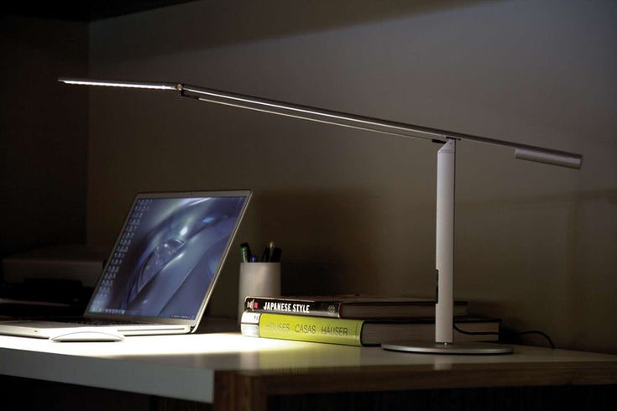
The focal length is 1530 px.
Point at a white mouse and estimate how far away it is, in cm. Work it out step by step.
Location: (87, 335)
Edges: (49, 337), (123, 335)
Apparent size = √((123 - 49)² + (337 - 335)²) = 74 px
Real size ≈ 11.8 cm
Distance = focal length · real size / apparent size = 1530 · 11.8 / 74 = 244.0 cm
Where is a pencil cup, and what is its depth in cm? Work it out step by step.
Location: (258, 282)
Edges: (237, 301), (279, 262)
Apparent size = √((279 - 237)² + (301 - 262)²) = 57 px
Real size ≈ 10.7 cm
Distance = focal length · real size / apparent size = 1530 · 10.7 / 57 = 287.2 cm
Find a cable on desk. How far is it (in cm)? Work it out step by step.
Location: (497, 334)
Edges: (454, 329), (551, 340)
Apparent size = √((551 - 454)² + (340 - 329)²) = 98 px
Real size ≈ 16.4 cm
Distance = focal length · real size / apparent size = 1530 · 16.4 / 98 = 256.0 cm
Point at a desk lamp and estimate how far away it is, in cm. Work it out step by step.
Location: (441, 200)
Edges: (63, 78), (508, 346)
Apparent size = √((508 - 63)² + (346 - 78)²) = 519 px
Real size ≈ 82.0 cm
Distance = focal length · real size / apparent size = 1530 · 82.0 / 519 = 241.7 cm
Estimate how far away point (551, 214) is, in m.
2.601
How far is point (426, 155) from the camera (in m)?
2.816
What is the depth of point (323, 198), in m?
3.008
